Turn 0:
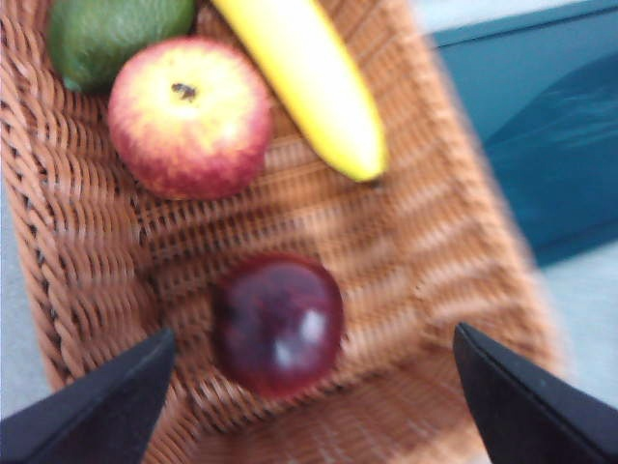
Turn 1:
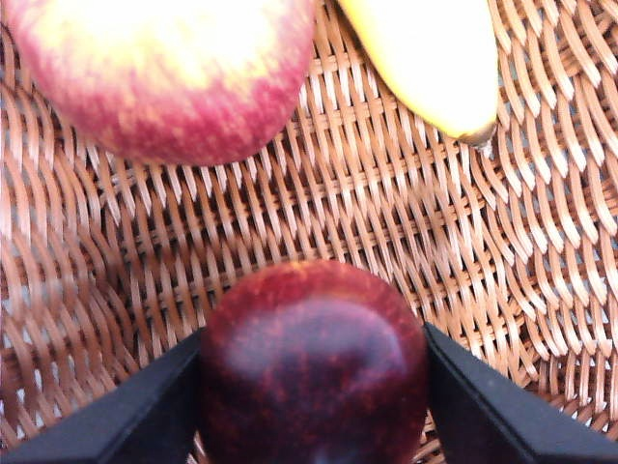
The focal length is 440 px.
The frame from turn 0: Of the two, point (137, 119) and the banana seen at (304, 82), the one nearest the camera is point (137, 119).
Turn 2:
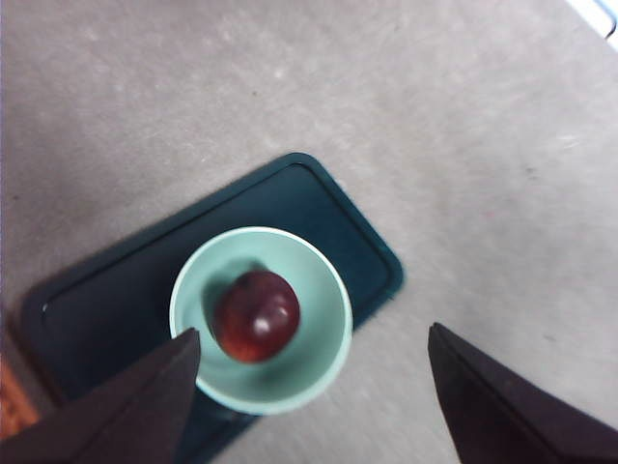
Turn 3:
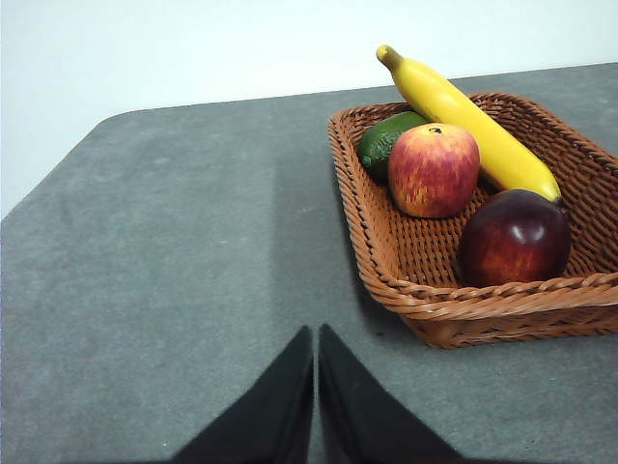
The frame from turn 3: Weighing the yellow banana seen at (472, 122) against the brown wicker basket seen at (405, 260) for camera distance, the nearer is the brown wicker basket.
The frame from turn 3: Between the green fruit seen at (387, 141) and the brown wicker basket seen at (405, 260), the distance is 11.7 centimeters.
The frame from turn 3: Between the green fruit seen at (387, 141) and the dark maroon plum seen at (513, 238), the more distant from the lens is the green fruit.
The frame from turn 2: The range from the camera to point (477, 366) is 9.5 centimeters.
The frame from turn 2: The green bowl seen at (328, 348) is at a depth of 31.4 centimeters.
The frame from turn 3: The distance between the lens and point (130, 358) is 27.1 centimeters.
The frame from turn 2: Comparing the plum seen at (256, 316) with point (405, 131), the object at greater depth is point (405, 131).
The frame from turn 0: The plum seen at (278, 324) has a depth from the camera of 17.1 centimeters.
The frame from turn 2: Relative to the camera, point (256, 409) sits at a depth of 27.0 centimeters.
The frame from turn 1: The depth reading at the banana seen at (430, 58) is 12.8 centimeters.
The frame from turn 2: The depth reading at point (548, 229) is 49.1 centimeters.
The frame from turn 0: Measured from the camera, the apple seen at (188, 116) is 17.4 centimeters away.
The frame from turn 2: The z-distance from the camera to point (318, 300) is 33.7 centimeters.
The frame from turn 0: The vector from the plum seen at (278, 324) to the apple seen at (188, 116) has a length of 8.9 centimeters.
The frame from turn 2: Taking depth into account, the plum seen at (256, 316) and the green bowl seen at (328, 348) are 5.8 centimeters apart.
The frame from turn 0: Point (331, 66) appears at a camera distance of 21.6 centimeters.
